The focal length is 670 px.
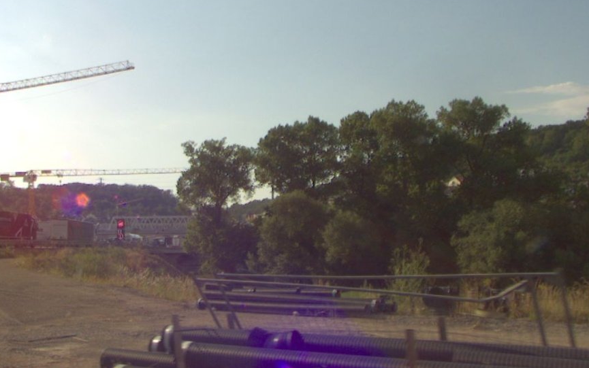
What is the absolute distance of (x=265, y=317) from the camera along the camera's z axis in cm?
1944

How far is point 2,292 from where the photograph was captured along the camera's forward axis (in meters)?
24.4

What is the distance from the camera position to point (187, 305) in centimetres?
2415

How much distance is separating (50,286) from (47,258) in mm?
28468

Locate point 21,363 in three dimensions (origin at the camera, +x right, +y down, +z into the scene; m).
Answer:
(-4.81, 3.04, 11.02)

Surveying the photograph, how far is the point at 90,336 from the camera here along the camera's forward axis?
1463 centimetres

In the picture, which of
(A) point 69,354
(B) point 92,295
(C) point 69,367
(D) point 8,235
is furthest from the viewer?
(D) point 8,235

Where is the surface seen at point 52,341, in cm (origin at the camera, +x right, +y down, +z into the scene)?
(-529, 330, 1383)

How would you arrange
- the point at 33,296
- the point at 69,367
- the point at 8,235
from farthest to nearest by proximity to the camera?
the point at 8,235
the point at 33,296
the point at 69,367

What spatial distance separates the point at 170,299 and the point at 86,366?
16109 millimetres

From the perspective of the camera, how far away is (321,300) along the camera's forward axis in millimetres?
19785

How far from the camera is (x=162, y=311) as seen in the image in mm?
22413

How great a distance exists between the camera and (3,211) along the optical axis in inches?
2754

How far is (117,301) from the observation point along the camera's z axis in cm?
2434

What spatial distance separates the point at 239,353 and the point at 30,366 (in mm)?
6161

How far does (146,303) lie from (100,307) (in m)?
2.46

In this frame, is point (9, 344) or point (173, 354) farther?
point (9, 344)

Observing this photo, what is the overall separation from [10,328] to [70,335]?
2686mm

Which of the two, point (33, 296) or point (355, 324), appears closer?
point (355, 324)

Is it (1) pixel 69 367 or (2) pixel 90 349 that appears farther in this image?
(2) pixel 90 349

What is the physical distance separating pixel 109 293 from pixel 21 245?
1641 inches

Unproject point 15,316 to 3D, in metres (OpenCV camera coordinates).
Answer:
(-8.46, 3.83, 18.96)

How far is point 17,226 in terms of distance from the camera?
7363 cm
